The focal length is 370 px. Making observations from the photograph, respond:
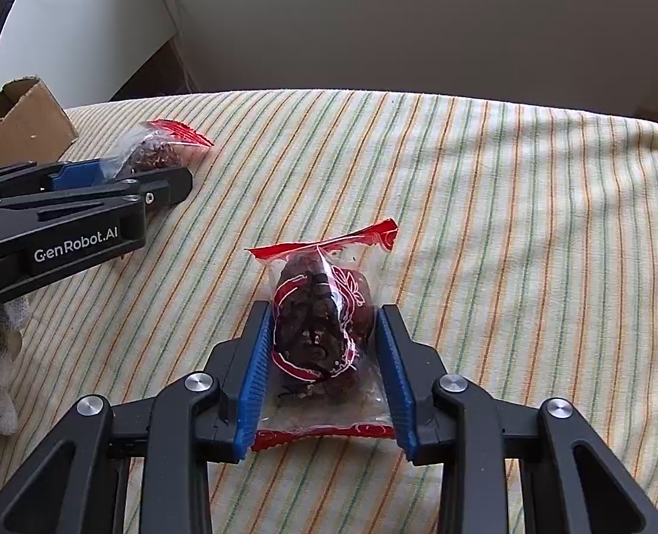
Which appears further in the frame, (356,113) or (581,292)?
(356,113)

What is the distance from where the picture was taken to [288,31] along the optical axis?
0.57 m

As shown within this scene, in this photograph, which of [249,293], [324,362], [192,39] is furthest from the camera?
[192,39]

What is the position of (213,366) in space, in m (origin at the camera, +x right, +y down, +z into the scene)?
(-0.029, 0.026, 0.088)

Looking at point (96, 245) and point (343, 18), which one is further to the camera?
point (343, 18)

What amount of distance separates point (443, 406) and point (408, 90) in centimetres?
67.2

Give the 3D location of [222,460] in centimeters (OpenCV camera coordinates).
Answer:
(-2.3, 4.3, 7.0)

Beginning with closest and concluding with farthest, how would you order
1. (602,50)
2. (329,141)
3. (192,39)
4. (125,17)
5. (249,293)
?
(249,293) → (329,141) → (602,50) → (125,17) → (192,39)

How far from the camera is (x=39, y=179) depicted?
0.15m

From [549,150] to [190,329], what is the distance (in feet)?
0.62

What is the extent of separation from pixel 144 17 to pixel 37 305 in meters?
0.67

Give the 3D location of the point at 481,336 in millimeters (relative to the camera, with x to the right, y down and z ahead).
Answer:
(55, 26, 123)

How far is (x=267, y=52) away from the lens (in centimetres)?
63.5

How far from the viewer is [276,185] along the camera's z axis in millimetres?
173

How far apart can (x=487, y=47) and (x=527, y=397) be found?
1.957ft

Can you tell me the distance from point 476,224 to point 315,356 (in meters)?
0.09

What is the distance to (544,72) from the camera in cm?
49.2

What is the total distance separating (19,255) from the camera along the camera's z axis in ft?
0.27

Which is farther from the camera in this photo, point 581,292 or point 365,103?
point 365,103

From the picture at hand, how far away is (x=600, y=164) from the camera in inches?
5.53

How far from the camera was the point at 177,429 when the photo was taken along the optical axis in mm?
65

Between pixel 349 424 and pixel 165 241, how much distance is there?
4.99 inches

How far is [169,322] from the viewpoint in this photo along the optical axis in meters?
0.15
